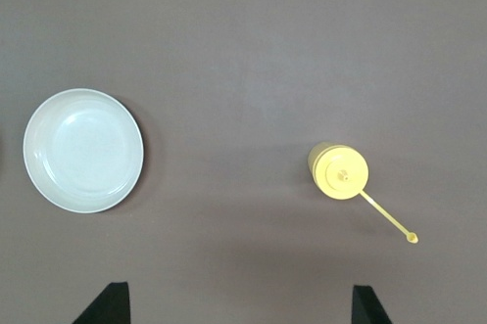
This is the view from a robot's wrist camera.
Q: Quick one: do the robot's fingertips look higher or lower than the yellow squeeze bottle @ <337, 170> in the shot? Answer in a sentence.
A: The robot's fingertips are lower in the shot.
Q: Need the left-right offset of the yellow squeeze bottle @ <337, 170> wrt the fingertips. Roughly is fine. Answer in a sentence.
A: The side offset from the fingertips to the yellow squeeze bottle @ <337, 170> works out to 4in to the right.
